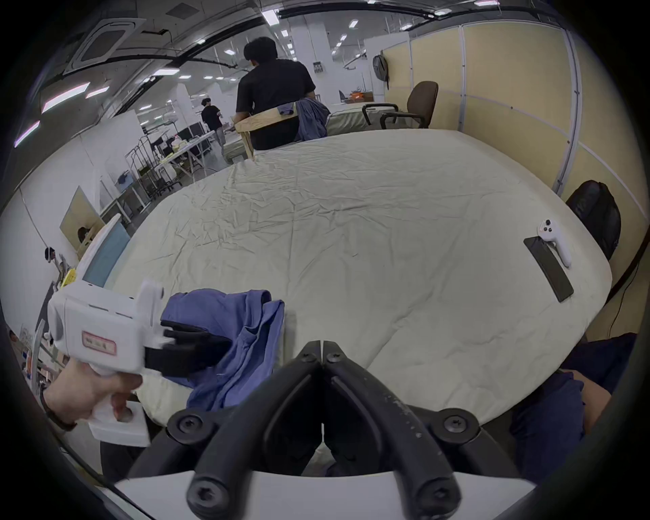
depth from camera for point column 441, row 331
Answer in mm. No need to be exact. 216 millimeters
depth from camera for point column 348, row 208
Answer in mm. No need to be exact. 422 millimeters
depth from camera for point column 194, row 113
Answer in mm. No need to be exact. 4544 millimeters
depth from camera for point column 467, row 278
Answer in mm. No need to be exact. 254 millimeters
